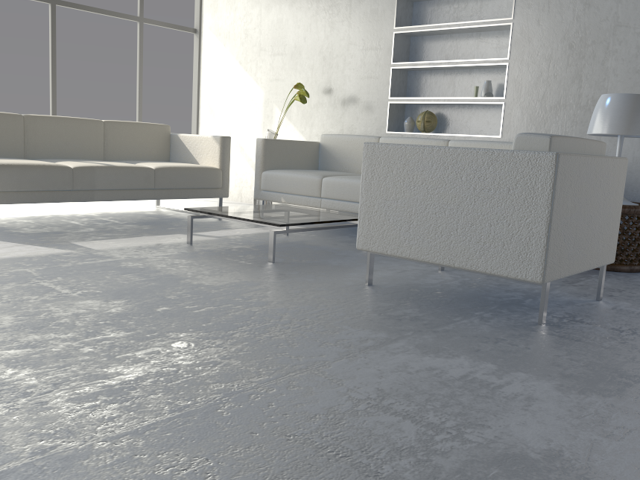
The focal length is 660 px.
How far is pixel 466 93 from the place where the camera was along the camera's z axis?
4.80 meters

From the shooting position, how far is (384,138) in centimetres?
475

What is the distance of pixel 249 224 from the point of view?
4.56 m

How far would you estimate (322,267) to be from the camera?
10.3 feet

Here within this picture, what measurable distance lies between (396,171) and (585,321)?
0.89 metres

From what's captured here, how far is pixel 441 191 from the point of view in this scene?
8.00 feet

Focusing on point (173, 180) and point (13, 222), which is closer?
point (13, 222)

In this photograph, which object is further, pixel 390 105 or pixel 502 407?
pixel 390 105

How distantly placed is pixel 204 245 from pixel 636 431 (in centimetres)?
253

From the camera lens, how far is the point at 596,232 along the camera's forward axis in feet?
8.31

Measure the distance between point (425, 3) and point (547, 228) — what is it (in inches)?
129

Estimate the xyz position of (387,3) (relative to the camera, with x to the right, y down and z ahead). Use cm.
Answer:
(50, -175, 493)

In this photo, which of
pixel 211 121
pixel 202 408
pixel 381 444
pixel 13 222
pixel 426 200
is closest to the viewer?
pixel 381 444

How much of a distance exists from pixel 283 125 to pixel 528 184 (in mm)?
3720

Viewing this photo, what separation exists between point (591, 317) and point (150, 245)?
216cm

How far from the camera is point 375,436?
1330 millimetres

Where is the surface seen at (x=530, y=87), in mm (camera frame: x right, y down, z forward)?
(1348, -977, 4264)

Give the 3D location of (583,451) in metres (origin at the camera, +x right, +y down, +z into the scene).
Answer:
(0.53, 0.42, 1.32)

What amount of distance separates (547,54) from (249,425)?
3.59 metres

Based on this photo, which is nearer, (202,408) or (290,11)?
(202,408)

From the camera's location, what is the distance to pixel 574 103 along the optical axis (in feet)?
13.4

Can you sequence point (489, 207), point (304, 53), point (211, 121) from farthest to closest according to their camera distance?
point (211, 121)
point (304, 53)
point (489, 207)

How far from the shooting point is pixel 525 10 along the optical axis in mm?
4251
